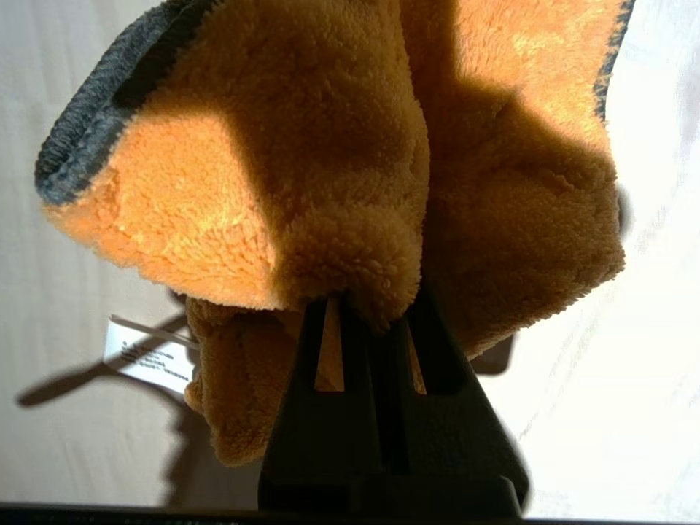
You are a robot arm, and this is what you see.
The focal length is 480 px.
Q: I'd like the distance from the camera to the surface at (x=174, y=378). [inches]
A: 7.3 inches
Q: Work out how far the surface at (x=174, y=378) is from the surface at (x=37, y=360). [inches]
A: 2.2 inches
Q: In this picture, how far from the camera is the surface at (x=63, y=411) in inches?
A: 7.6 inches
Q: distance camera the surface at (x=52, y=396)
[inches]
A: 7.5 inches
Q: What's the camera's distance to the surface at (x=37, y=360) in inches?
A: 7.2 inches
Q: Tell me which of the surface at (x=518, y=354) and the surface at (x=664, y=138) sits nearer to the lens.
A: the surface at (x=664, y=138)
Q: Can you tell how far the surface at (x=569, y=394) is from the camera in inches?
A: 7.4 inches
Q: The surface at (x=52, y=396) to the surface at (x=569, y=394), how far in inches?
A: 8.3 inches
